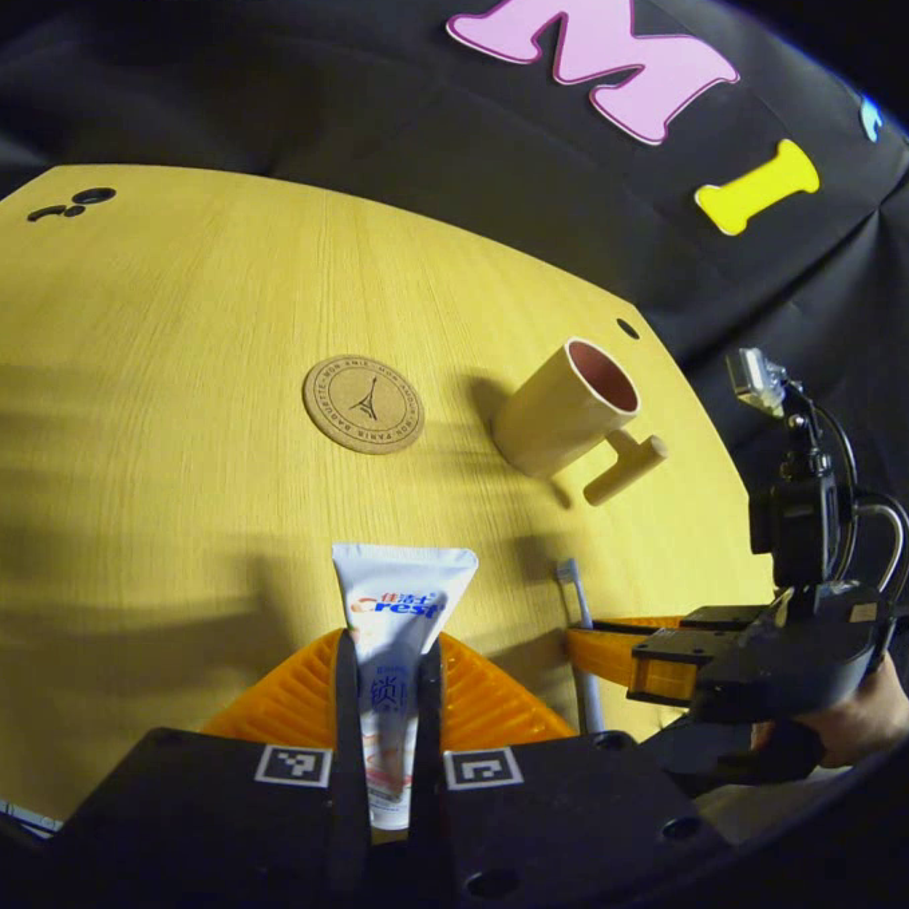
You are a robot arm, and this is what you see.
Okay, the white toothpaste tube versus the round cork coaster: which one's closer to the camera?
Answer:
Looking at the white toothpaste tube and the round cork coaster, the camera sits closer to the white toothpaste tube.
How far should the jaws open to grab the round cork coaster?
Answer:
The round cork coaster measures 0.097 m across.
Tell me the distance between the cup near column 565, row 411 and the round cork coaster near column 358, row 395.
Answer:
Taking depth into account, the cup near column 565, row 411 and the round cork coaster near column 358, row 395 are 0.152 m apart.
